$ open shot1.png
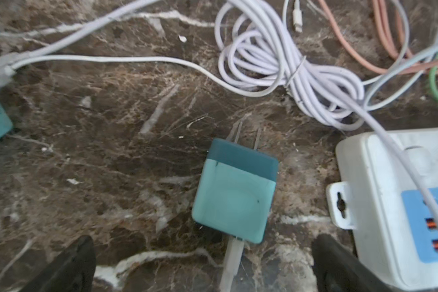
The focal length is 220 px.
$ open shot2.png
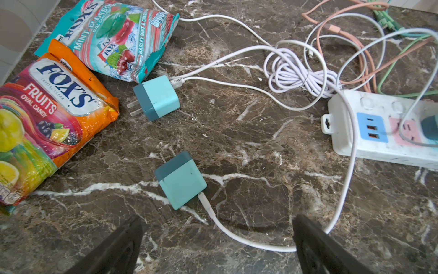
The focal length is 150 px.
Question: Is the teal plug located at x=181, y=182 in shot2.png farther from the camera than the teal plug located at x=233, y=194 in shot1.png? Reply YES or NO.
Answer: YES

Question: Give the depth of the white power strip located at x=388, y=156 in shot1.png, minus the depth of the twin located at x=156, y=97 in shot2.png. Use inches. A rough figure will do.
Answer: -2 inches

